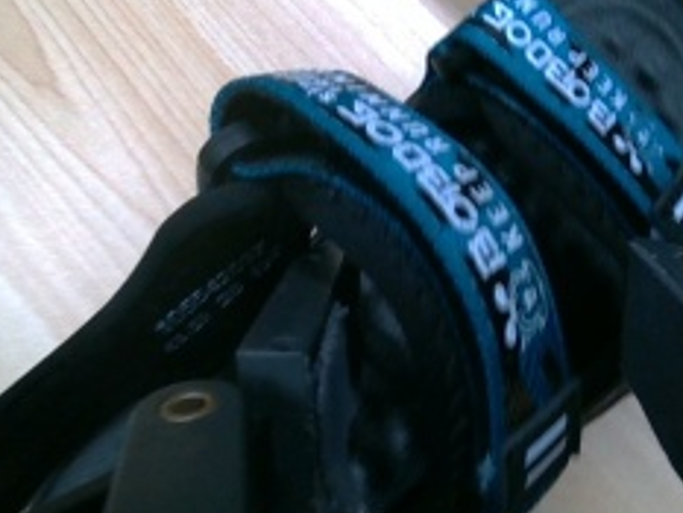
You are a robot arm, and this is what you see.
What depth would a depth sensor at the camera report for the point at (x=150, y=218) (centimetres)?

17.1 centimetres

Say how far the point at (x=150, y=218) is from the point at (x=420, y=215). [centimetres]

10.8 centimetres

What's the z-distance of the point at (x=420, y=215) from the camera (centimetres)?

8.0 centimetres

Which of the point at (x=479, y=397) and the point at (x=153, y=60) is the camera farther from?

The point at (x=153, y=60)

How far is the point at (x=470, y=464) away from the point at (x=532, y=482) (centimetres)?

1.4 centimetres

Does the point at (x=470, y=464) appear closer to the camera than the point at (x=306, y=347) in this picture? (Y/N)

N

